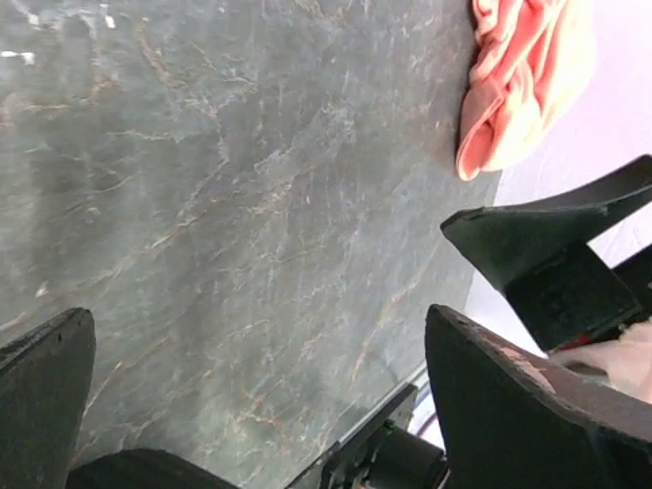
I'd like the distance from the camera to the spot at pixel x=4, y=96. -> Around 15.4cm.
Given 160cm, is the spot at pixel x=409, y=395 nearer the camera than that? -> Yes.
How long would a straight line from the spot at pixel x=460, y=77 to the spot at pixel x=577, y=6 be? -> Around 15.7cm.
How much distance separates the camera from the spot at pixel x=531, y=330? -> Around 30.7cm.
Report the depth value at the spot at pixel x=577, y=6. -> Around 55.4cm.
